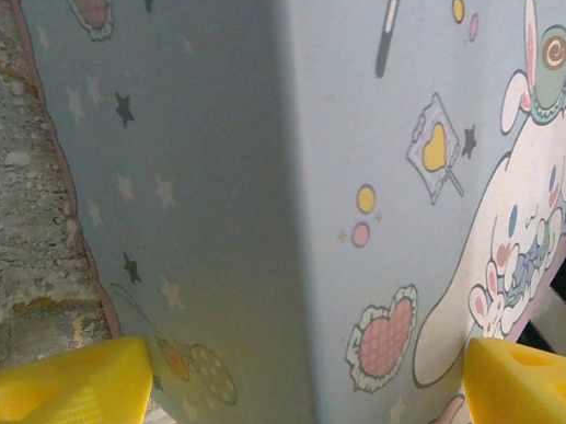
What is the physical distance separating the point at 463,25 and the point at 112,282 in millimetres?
86

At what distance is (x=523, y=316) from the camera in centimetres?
12.1

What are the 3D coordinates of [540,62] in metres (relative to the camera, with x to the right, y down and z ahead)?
(0.058, -0.034, 0.094)

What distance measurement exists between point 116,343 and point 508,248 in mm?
91

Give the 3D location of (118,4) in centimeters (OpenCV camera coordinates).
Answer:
(-2.3, -3.0, 6.1)

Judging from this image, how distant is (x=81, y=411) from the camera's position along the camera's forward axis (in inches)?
2.70

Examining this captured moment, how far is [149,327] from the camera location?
0.298 ft

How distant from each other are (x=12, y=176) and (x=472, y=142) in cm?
9.1

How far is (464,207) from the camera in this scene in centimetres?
8.0

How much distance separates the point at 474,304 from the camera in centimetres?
9.2

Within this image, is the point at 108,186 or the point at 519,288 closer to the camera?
the point at 108,186

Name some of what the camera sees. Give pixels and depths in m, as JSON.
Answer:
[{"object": "box", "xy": [304, 157], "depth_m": 0.049}]

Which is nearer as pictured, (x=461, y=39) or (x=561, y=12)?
(x=461, y=39)

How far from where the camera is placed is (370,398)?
2.71 inches

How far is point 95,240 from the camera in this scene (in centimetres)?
9.5

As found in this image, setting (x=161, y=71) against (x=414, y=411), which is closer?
(x=161, y=71)

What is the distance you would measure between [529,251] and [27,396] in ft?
0.394

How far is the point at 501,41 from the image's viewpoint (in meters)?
0.078
